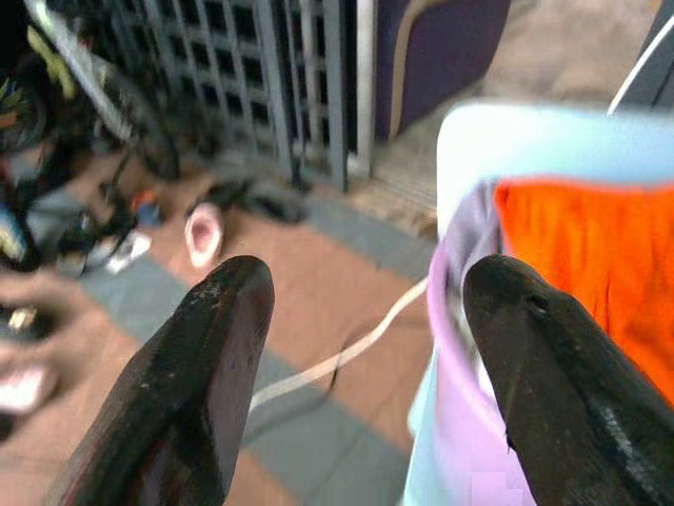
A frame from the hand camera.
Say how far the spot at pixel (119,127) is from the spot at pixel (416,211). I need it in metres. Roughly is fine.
About 1.0 m.
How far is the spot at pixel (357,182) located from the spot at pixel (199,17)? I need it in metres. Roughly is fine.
About 0.7 m.
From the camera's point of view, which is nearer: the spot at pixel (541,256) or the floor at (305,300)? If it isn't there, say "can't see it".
The spot at pixel (541,256).
